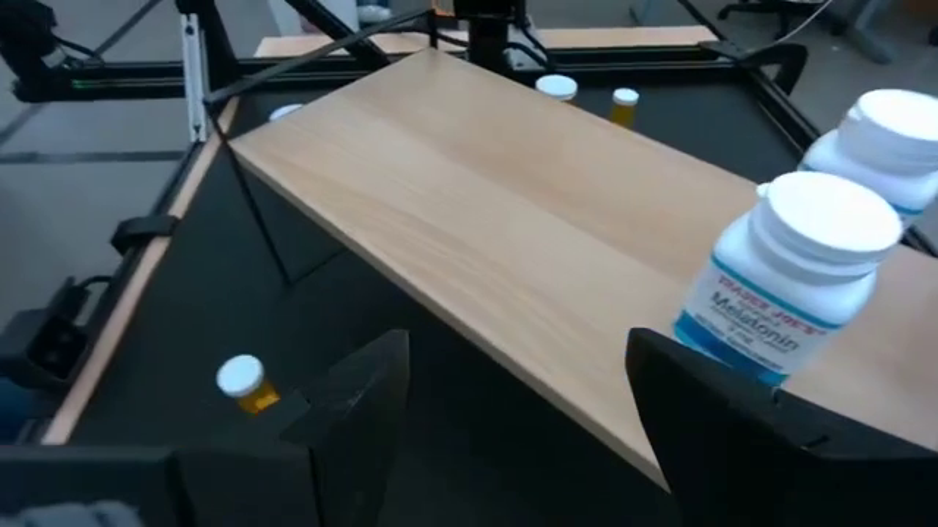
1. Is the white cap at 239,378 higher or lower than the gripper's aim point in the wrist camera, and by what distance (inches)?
4.5 inches down
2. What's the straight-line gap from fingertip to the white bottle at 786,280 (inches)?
approx. 4.2 inches
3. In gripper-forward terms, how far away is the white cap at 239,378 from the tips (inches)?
approx. 6.2 inches
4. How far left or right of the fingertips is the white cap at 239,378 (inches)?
6.2 inches left
